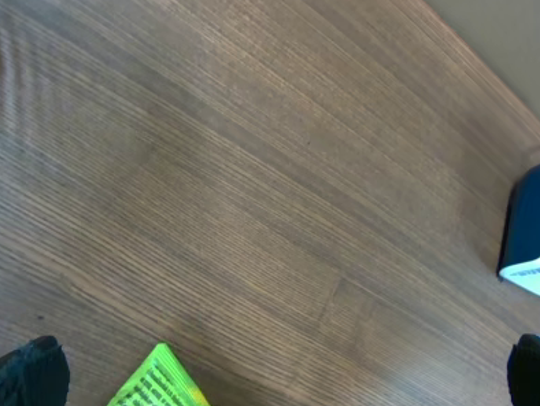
State whether the pale green packet appears left or right of the gripper.
left
In the gripper frame, where vertically is the pale green packet compared with the gripper's line of pointing in millimetres? Number only. Count up as positive.
-119
Along the tool's pointing axis, how far past the tip is the pale green packet in millimetres? Number only.
94
